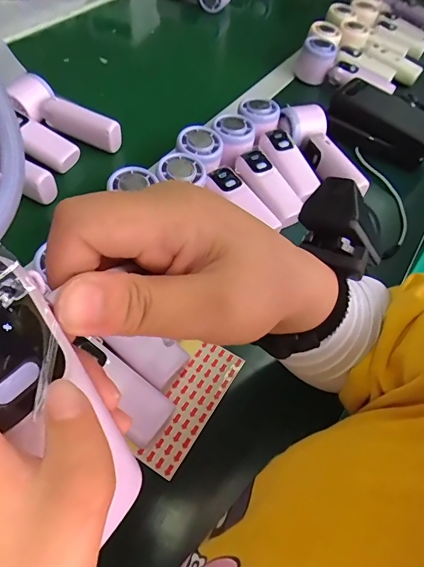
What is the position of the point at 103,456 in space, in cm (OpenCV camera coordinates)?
(-2.5, 4.0, 9.5)

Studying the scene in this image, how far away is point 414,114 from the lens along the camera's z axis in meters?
0.56

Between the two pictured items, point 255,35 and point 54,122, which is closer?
point 54,122

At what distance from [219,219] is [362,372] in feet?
0.64

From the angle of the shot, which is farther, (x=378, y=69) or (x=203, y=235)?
(x=378, y=69)

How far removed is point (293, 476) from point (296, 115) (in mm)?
443

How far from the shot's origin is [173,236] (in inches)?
5.14

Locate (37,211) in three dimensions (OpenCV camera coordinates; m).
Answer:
(-0.209, -0.086, 0.483)

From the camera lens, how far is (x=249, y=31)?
1071 mm

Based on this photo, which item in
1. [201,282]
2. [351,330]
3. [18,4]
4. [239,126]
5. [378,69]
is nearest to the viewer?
[201,282]

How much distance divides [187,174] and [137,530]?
392mm

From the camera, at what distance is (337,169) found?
1.650 ft

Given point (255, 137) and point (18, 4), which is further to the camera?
point (18, 4)

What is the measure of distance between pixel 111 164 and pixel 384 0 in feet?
2.27

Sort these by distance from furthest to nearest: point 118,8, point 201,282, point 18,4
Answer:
point 118,8, point 18,4, point 201,282

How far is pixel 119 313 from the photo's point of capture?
0.13m

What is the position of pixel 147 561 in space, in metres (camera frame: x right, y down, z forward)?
(-0.069, 0.297, 0.433)

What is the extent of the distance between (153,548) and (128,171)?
0.41 m

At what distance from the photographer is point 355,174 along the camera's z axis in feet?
1.61

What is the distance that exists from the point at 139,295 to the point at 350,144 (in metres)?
0.55

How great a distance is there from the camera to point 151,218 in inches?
5.08

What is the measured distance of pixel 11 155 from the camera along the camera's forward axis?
86mm

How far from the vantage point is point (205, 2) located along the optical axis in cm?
84.2
